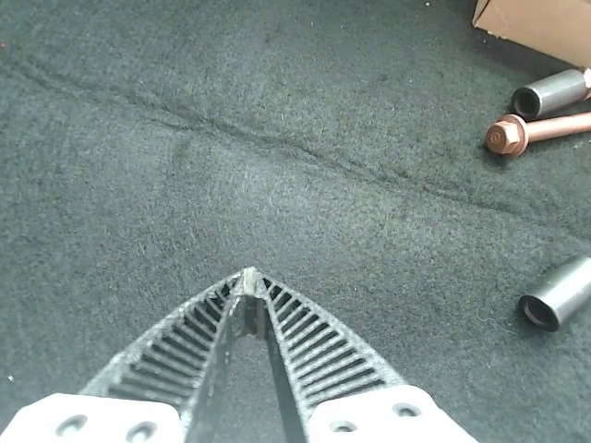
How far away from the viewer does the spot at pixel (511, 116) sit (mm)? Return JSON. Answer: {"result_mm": 196}
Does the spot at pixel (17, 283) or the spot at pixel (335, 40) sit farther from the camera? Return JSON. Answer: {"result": "spot at pixel (335, 40)"}
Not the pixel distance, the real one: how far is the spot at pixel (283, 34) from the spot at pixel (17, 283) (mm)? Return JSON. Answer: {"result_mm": 169}
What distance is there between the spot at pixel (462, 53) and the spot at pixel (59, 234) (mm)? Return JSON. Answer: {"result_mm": 218}
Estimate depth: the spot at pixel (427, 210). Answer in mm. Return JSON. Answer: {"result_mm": 189}
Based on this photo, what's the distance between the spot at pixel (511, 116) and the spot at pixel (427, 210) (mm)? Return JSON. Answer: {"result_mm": 61}
